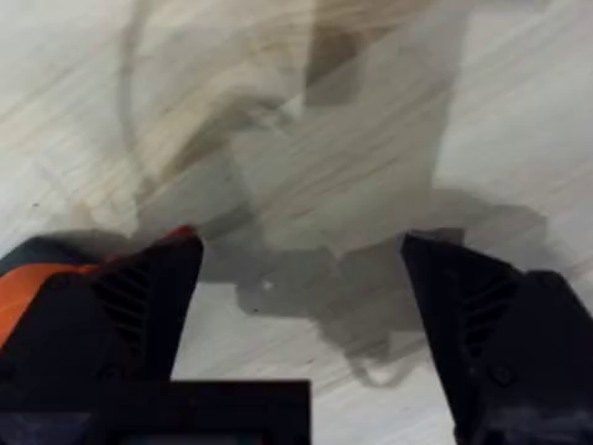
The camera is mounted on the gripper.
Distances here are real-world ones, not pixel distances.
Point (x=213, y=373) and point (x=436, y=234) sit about 13.8 cm from each other.
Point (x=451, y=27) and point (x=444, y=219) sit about 7.8 cm from each other.
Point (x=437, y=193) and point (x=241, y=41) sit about 10.3 cm from each other.
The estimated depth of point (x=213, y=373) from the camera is 24.3 cm.
